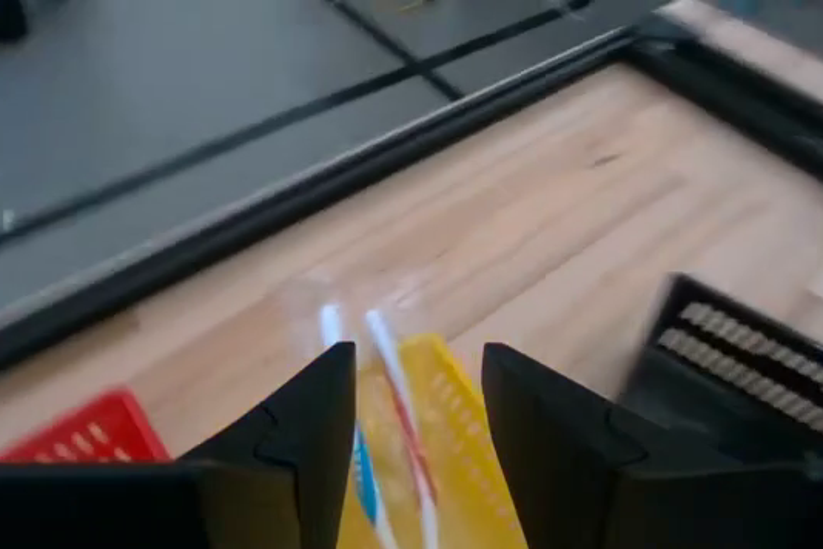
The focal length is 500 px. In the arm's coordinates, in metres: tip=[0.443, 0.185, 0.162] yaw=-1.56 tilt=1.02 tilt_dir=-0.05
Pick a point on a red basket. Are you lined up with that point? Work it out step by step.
Red basket: at (88, 432)
Where the gripper would land if lowered straight down: (374, 513)
Gap right in the picture ≈ -0.123 m
Gap up in the picture ≈ 0.028 m
Picture right, in the arm's axes = (cos(yaw), sin(yaw)) = (cos(-1.56), sin(-1.56)) = (0.011, -1.000)
Picture up, in the arm's axes = (-sin(yaw), cos(yaw)) = (1.000, 0.011)
Move = gap right * picture right + gap up * picture up = -0.123 * (0.011, -1.000) + 0.028 * (1.000, 0.011) = (0.027, 0.123) m
Goal = tip + move = (0.443, 0.185) + (0.027, 0.123) = (0.470, 0.308) m
Length of the move = sqrt(0.027^2 + 0.123^2) = 0.126 m
Lined up (within 0.02 m)? 0.126 >= 0.02, so no
